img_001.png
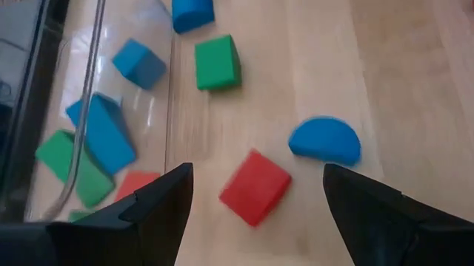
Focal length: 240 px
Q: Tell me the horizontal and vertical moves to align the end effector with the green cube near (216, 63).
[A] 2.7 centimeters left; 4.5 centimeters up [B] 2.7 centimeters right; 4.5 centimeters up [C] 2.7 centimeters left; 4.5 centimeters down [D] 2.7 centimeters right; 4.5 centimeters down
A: [A]
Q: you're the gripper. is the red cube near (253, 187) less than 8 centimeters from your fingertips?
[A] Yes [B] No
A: [A]
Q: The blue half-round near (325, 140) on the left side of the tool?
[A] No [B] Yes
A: [A]
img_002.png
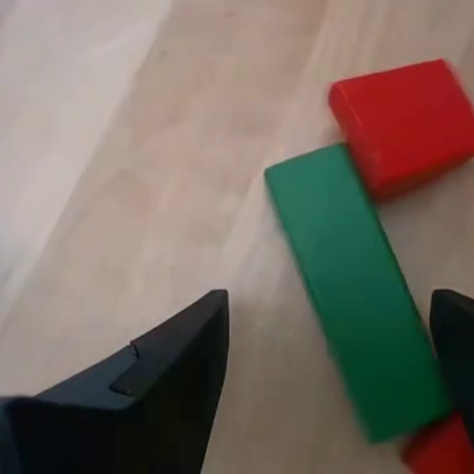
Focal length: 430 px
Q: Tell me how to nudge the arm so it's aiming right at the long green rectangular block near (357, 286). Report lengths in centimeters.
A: 0.7 centimeters right; 0.8 centimeters up
